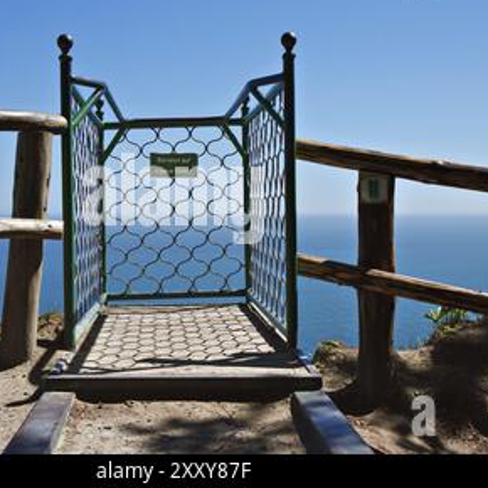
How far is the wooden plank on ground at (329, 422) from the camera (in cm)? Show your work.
Endpoints: (292, 394), (374, 453)
Physical size ≈ 43.8 cm
Apparent size = √((374 - 292)² + (453 - 394)²) = 101 px
Focal length ≈ 600 px
Depth = focal length × physical size / apparent size = 600 × 43.8 / 101 = 260.2 cm
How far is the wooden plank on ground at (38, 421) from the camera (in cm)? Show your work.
Endpoints: (2, 453), (74, 394)
Physical size ≈ 40.9 cm
Apparent size = √((74 - 2)² + (453 - 394)²) = 93 px
Depth = focal length × physical size / apparent size = 600 × 40.9 / 93 = 263.9 cm
